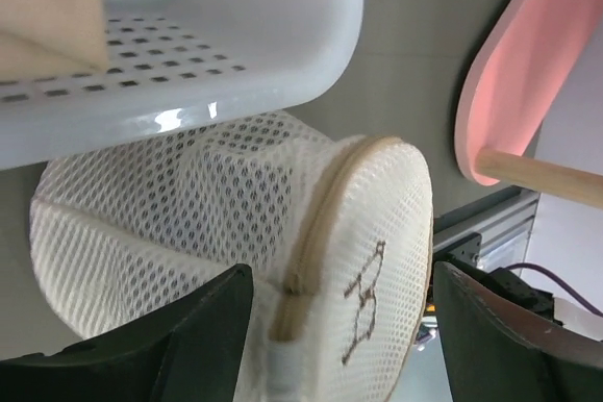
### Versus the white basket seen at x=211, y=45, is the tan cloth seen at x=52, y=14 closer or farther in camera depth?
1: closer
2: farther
1

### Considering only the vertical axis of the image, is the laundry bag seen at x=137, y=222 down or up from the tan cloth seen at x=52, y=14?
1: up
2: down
2

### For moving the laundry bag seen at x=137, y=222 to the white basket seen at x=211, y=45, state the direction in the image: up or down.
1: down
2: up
2

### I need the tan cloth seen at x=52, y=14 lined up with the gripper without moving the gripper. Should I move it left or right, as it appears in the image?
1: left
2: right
2

